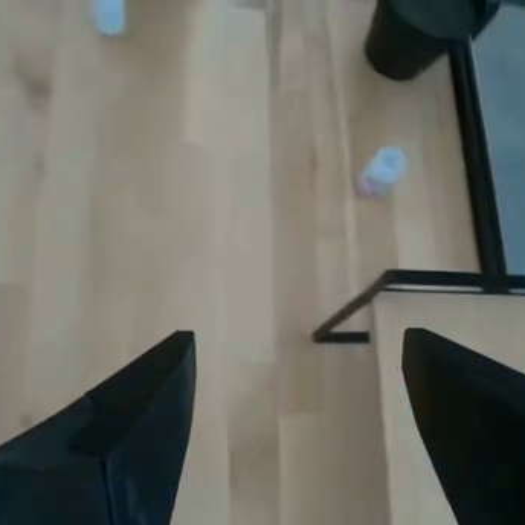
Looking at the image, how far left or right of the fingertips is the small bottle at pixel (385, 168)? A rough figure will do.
right: 127 mm

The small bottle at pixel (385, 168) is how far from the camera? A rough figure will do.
about 507 mm

